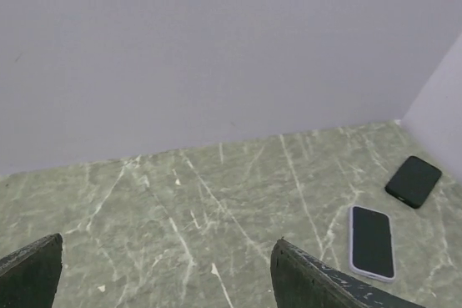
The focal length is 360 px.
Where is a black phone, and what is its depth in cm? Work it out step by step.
Pixel: (410, 185)
Endpoints: (397, 171), (429, 191)
Span in pixels = sqrt((429 - 397)^2 + (191 - 171)^2) = 38 px
Real span: about 7.4 cm
Depth = focal length * real span / span in pixels = 360 * 7.4 / 38 = 70.1 cm
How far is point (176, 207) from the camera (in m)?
0.654
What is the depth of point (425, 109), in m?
0.858
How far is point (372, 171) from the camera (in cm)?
77.2
